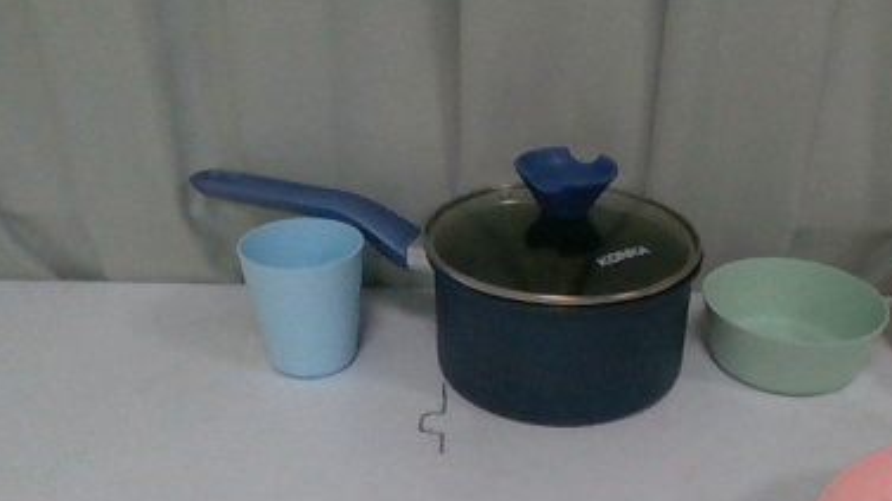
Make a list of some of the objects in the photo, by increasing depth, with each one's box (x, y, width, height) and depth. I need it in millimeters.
dark blue saucepan: [189, 147, 514, 278], 506 mm
light blue cup: [237, 217, 127, 161], 552 mm
green bowl: [703, 258, 187, 137], 662 mm

